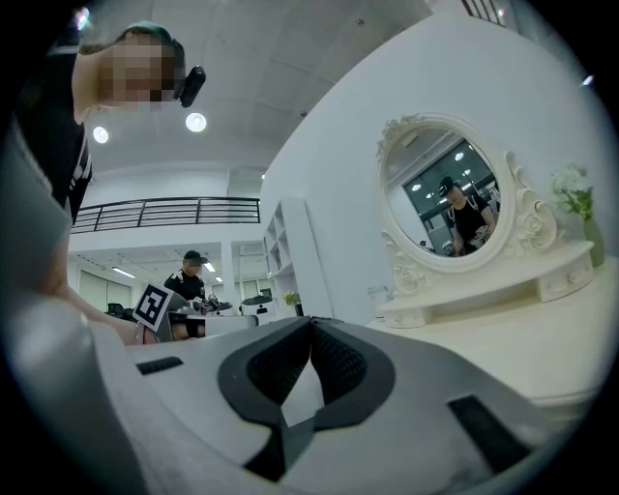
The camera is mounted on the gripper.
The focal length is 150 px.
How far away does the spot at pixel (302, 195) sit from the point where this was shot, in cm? 154.1
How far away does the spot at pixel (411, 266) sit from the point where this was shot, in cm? 55.2
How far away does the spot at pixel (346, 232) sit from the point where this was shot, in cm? 98.5
